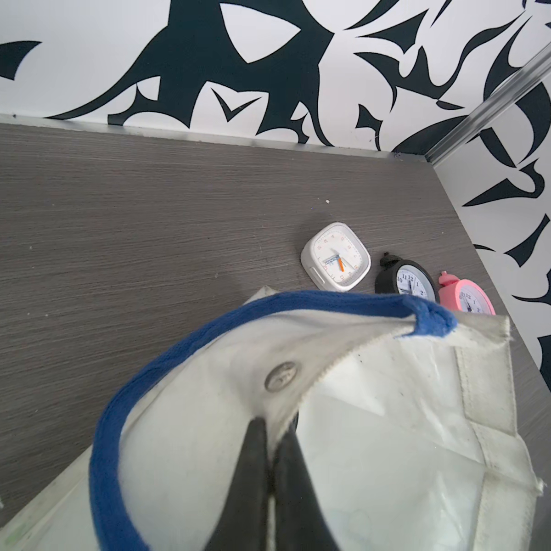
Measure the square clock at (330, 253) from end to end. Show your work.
Physical size ~ 8.9 cm
Edge pixels: (315, 235), (356, 284)
Size in pixels = sqrt((356 - 315)**2 + (284 - 235)**2) = 64 px
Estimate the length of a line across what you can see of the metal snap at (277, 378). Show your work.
Physical size ~ 1.3 cm
Edge pixels: (267, 390), (294, 361)
Size in pixels = sqrt((294 - 267)**2 + (390 - 361)**2) = 40 px
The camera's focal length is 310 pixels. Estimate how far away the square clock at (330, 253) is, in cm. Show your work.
Distance from the camera = focal length * physical size / size in pixels = 310 * 8.9 / 64 = 43.1 cm
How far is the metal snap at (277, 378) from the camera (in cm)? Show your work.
Distance from the camera = focal length * physical size / size in pixels = 310 * 1.3 / 40 = 10.1 cm
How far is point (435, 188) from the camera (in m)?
0.757
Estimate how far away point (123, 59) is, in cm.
38.6
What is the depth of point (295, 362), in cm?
10.6
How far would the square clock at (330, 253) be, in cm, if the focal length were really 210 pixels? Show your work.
Distance from the camera = focal length * physical size / size in pixels = 210 * 8.9 / 64 = 29.2 cm
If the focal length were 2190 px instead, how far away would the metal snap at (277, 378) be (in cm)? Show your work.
Distance from the camera = focal length * physical size / size in pixels = 2190 * 1.3 / 40 = 71.2 cm
